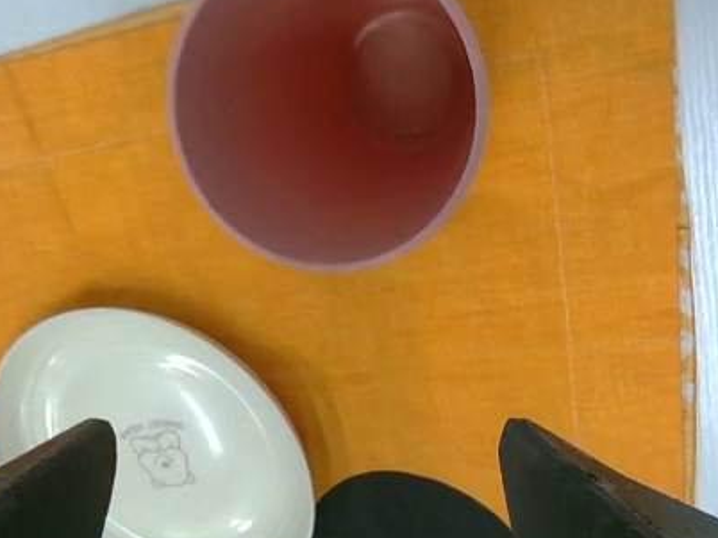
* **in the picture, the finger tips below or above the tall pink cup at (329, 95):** below
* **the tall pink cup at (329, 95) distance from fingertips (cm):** 18.0
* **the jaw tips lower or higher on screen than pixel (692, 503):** higher
